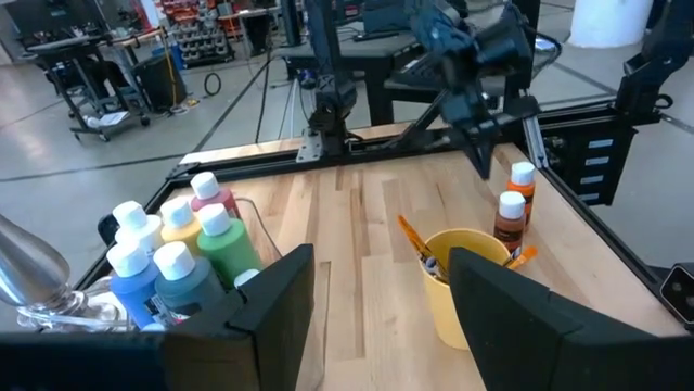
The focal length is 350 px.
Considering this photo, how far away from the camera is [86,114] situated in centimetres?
410.9

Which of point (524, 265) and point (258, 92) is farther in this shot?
point (258, 92)

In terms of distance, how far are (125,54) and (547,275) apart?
4846 millimetres

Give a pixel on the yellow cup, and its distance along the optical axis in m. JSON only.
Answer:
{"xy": [440, 308], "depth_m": 0.336}

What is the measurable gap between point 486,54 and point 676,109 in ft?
9.390

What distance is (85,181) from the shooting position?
302.5 centimetres

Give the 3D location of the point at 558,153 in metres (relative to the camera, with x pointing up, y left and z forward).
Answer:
(0.094, -0.433, 0.722)

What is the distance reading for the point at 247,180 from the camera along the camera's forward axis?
74.4 cm

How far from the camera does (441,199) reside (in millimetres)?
585

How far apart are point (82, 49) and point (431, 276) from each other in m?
4.673

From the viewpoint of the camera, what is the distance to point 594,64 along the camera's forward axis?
137.89 inches

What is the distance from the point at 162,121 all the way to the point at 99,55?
2.929 ft

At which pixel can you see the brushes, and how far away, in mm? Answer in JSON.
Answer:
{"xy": [418, 241], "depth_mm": 287}

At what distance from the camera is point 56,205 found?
2.739 metres

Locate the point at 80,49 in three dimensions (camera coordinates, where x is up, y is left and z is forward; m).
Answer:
(1.555, 2.801, 3.613)

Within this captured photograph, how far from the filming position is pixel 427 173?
0.660 metres

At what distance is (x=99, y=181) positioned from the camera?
117.32 inches

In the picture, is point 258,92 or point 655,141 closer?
point 655,141
